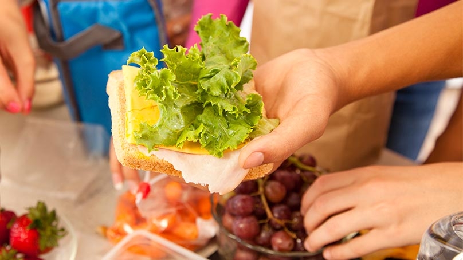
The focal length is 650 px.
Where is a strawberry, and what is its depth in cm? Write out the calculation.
Pixel: (36, 231)
Endpoints: (12, 248), (55, 216)
Size in the image = √((55 - 12)² + (248 - 216)²) = 54 px
Actual size ≈ 4.7 cm
Depth = focal length · actual size / size in the image = 650 · 4.7 / 54 = 56.6 cm
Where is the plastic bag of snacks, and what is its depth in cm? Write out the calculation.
Pixel: (165, 216)
Endpoints: (104, 228), (210, 213)
Size in the image = √((210 - 104)² + (228 - 213)²) = 107 px
Actual size ≈ 9.7 cm
Depth = focal length · actual size / size in the image = 650 · 9.7 / 107 = 58.9 cm
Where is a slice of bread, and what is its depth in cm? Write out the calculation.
Pixel: (132, 150)
Endpoints: (112, 117), (256, 178)
Size in the image = √((256 - 112)² + (178 - 117)²) = 156 px
Actual size ≈ 12.0 cm
Depth = focal length · actual size / size in the image = 650 · 12.0 / 156 = 50.0 cm
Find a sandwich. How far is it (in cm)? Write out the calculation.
Pixel: (191, 109)
Endpoints: (125, 165), (251, 55)
Size in the image = √((251 - 125)² + (165 - 55)²) = 167 px
Actual size ≈ 12.3 cm
Depth = focal length · actual size / size in the image = 650 · 12.3 / 167 = 47.9 cm
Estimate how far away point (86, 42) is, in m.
0.753
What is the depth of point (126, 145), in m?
0.488
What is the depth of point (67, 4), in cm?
75.9
